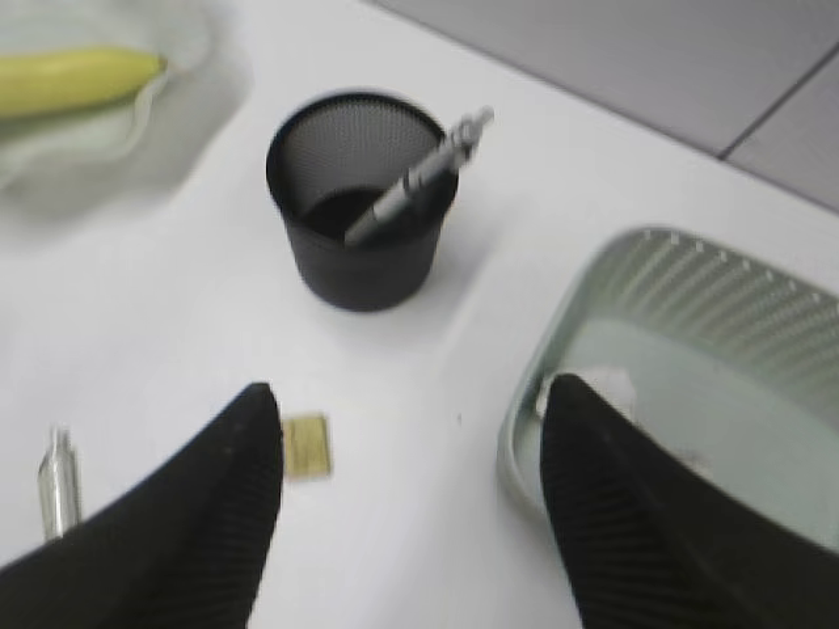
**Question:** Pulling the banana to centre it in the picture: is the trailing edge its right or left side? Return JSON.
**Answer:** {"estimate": "left"}

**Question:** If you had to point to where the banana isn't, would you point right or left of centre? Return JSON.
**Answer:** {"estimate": "right"}

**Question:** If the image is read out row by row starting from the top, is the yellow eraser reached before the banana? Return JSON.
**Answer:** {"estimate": "no"}

